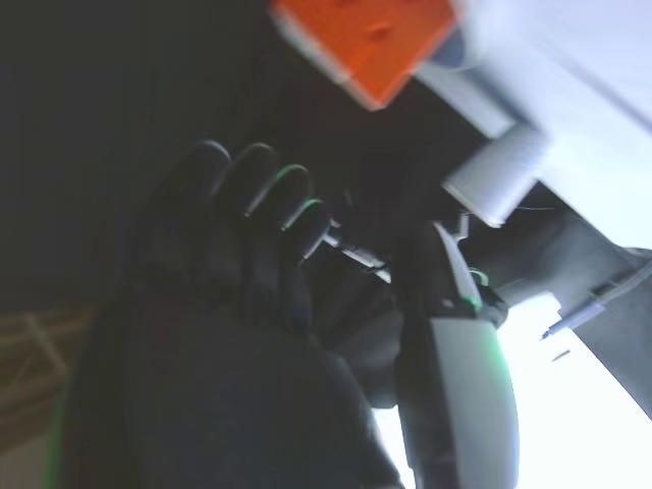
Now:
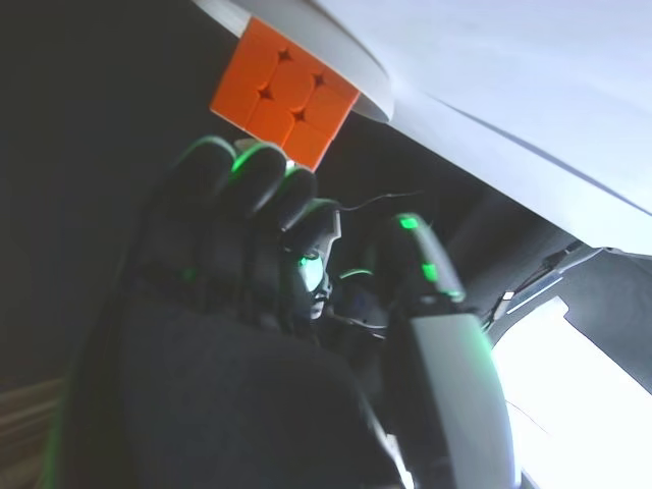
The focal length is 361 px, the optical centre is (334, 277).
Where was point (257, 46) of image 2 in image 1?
out of view
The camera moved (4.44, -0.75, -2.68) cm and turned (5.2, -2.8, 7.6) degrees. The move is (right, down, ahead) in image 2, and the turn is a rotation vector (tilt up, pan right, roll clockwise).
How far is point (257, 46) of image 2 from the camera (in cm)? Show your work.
In image 1: out of view, so can't triangulate
Estimated depth ~ 21.7 cm
